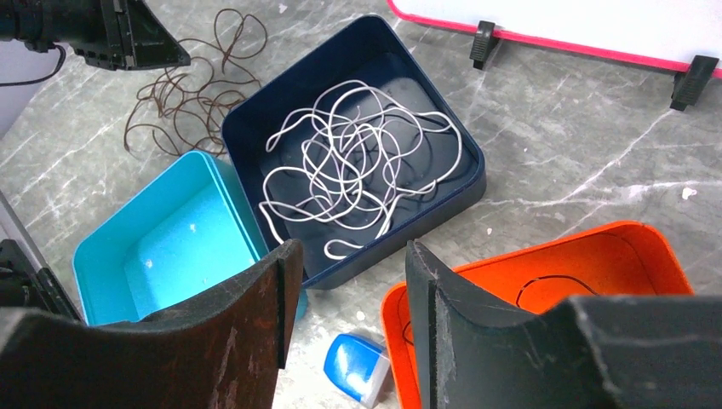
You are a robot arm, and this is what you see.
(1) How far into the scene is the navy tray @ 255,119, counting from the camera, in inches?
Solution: 14.6 inches
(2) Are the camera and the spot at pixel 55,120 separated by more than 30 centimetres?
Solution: Yep
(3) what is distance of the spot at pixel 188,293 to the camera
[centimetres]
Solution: 38.3 centimetres
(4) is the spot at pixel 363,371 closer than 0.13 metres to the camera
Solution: Nope
